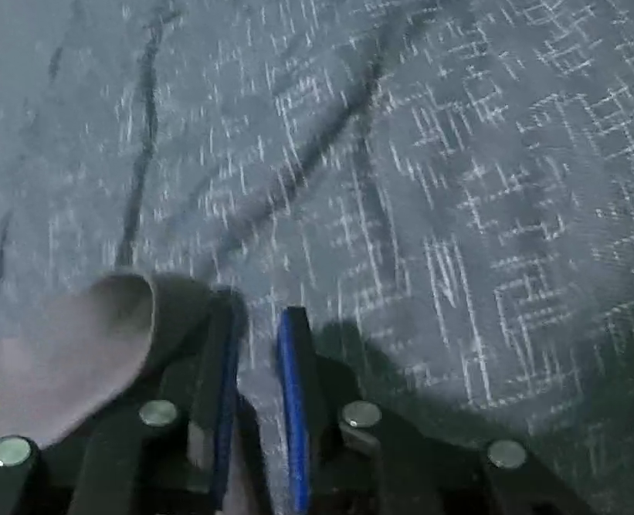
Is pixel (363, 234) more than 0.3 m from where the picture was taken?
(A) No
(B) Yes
(A) No
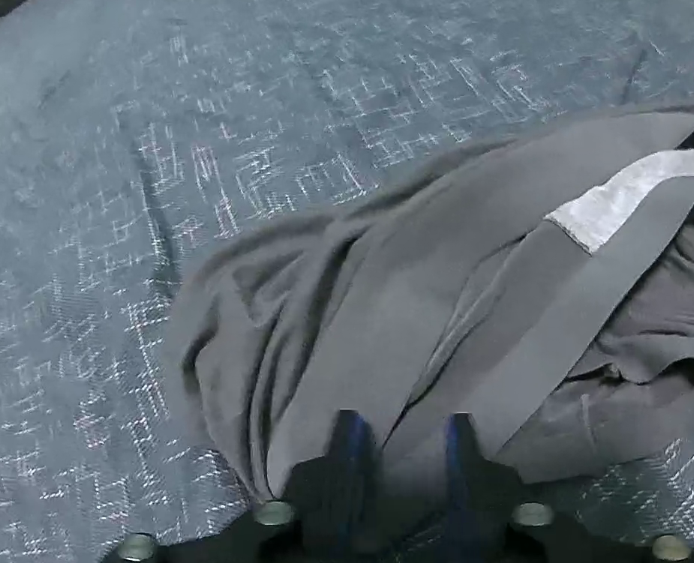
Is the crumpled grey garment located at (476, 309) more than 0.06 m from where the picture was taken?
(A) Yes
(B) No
(A) Yes
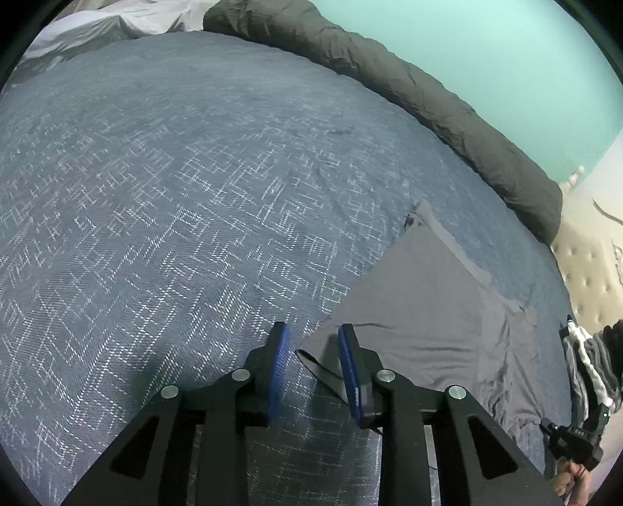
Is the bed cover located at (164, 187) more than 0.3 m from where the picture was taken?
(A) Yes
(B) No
(B) No
